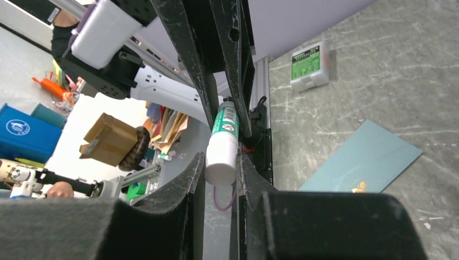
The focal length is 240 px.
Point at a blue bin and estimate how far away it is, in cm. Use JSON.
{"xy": [21, 132], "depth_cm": 204.5}
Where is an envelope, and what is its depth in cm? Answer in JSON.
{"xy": [368, 157], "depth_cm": 42.4}
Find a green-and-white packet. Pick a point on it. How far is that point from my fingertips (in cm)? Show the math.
Where the fingertips would meet: pixel (224, 158), depth: about 14.9 cm
Green-and-white packet: pixel (309, 66), depth: about 56.6 cm
Forward = object depth - fingertip depth = 56.6 - 14.9 = 41.7 cm
Right of the fingertips: about 19.0 cm
Down from the fingertips: about -17.0 cm
Total distance = sqrt(forward^2 + right^2 + down^2) = sqrt(41.7^2 + 19.0^2 + (-17.0)^2) = 48.9 cm
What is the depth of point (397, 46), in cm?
48.4
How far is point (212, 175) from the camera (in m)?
0.13
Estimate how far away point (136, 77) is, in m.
0.47
